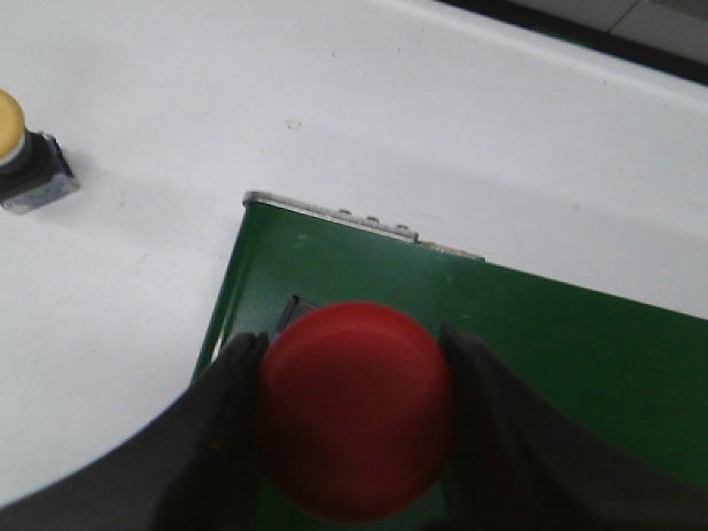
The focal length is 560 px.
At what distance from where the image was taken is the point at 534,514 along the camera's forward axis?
0.075 meters

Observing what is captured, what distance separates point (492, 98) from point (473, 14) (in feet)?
0.204

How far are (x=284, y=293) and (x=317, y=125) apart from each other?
0.134m

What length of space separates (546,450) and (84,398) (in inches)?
10.43

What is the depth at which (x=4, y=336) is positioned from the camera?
0.935 ft

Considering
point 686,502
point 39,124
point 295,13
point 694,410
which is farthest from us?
point 295,13

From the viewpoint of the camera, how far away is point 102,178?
309mm

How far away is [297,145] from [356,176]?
3.9 centimetres

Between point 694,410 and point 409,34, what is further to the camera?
point 409,34

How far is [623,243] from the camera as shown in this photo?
0.348 metres

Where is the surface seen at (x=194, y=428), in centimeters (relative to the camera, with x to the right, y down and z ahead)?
(-2.3, 2.3, 8.2)

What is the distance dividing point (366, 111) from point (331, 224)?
0.120m

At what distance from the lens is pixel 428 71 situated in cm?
35.5

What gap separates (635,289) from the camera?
342 millimetres

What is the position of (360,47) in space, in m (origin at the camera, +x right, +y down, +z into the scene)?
(0.004, -0.138, 0.351)

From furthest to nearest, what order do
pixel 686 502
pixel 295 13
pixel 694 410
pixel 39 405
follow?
pixel 295 13
pixel 39 405
pixel 694 410
pixel 686 502

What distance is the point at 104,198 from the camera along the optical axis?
0.307 meters

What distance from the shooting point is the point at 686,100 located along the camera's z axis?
38.0cm

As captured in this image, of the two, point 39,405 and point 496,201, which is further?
point 496,201

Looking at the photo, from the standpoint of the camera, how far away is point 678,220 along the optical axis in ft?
1.173

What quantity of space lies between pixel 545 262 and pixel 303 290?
6.52 inches

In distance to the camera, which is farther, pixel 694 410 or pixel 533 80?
pixel 533 80

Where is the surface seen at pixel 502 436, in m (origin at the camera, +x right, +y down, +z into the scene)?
(0.022, 0.025, 0.086)
